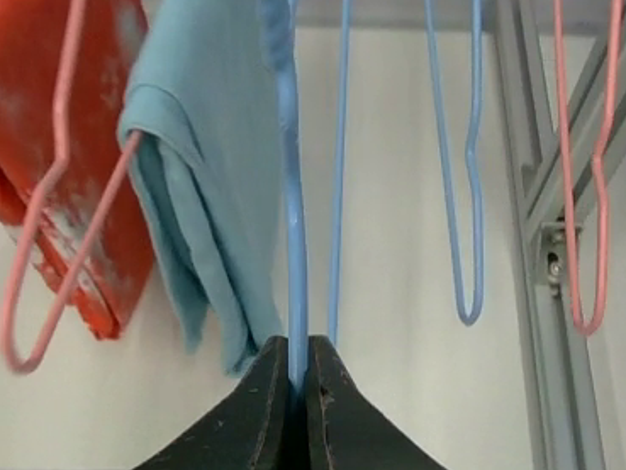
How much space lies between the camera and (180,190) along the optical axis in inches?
13.77

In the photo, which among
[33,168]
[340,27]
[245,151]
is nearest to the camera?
[33,168]

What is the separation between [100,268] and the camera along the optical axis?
0.47 m

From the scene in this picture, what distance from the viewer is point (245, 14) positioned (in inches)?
17.97

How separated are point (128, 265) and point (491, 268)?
12.57 inches

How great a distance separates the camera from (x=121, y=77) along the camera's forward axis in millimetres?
493

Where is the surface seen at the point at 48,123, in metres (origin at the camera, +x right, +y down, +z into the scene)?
(-0.169, -0.071, 0.426)

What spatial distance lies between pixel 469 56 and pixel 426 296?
289 mm

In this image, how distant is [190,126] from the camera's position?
345 mm

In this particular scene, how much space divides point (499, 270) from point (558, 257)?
0.206ft

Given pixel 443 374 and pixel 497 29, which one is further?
pixel 497 29

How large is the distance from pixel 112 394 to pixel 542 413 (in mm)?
355

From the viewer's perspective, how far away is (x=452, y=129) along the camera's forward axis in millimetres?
682

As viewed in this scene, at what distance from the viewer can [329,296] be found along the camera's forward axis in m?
0.59

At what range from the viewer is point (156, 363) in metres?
0.57

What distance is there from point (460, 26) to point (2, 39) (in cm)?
52.5

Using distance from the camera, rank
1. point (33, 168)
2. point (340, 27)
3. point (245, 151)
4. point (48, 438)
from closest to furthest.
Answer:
1. point (33, 168)
2. point (245, 151)
3. point (48, 438)
4. point (340, 27)

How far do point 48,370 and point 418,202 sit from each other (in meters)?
0.37

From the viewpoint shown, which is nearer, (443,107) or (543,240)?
(543,240)

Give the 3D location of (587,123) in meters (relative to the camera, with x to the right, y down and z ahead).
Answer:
(0.183, -0.074, 0.443)

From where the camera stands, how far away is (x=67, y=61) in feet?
1.36

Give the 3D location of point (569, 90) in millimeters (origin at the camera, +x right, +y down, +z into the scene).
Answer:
(271, -152, 704)

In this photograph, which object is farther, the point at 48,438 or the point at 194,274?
the point at 48,438
